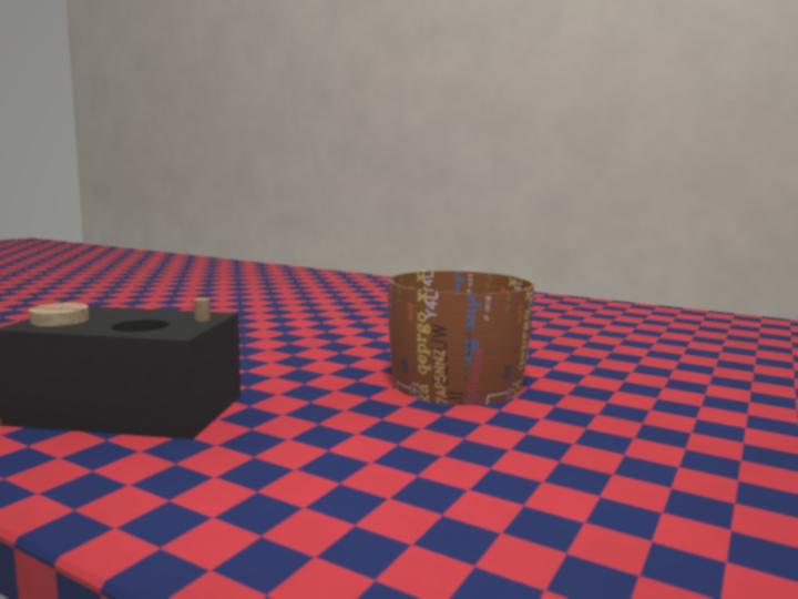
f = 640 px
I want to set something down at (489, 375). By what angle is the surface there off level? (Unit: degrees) 84 degrees
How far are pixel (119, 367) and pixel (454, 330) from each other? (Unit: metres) 0.18 m
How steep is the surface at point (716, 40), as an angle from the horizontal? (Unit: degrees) 90 degrees
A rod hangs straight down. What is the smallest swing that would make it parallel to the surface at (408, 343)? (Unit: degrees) 4 degrees
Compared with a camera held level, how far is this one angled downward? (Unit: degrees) 11 degrees
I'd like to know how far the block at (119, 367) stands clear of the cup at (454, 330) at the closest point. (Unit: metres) 0.09 m
